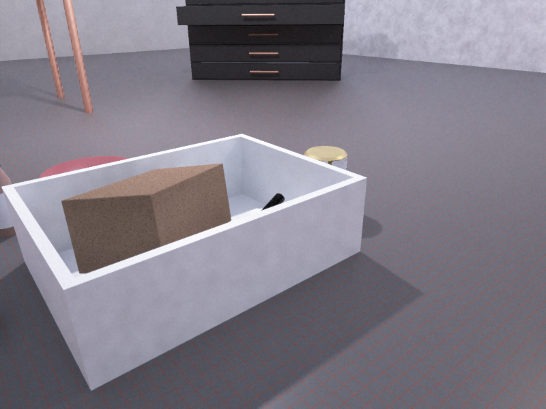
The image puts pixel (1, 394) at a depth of 40.4 centimetres.
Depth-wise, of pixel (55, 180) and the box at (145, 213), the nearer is the box at (145, 213).
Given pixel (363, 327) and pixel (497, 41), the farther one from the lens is pixel (497, 41).
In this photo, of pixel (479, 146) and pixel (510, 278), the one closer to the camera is pixel (510, 278).
